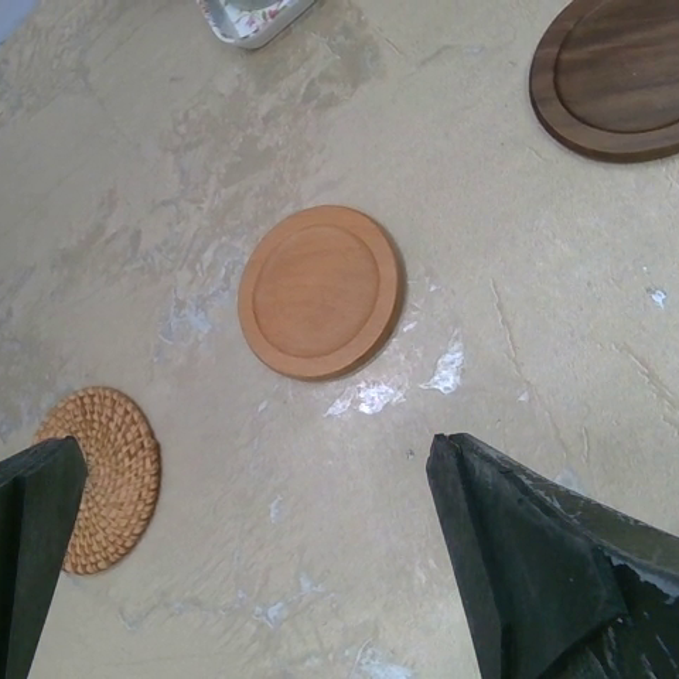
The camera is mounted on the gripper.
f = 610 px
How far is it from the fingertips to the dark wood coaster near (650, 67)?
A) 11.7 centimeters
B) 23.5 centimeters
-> B
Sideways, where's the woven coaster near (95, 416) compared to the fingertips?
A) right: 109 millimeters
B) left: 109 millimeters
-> B
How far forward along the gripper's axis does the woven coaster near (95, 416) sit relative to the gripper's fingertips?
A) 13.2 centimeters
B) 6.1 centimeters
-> A
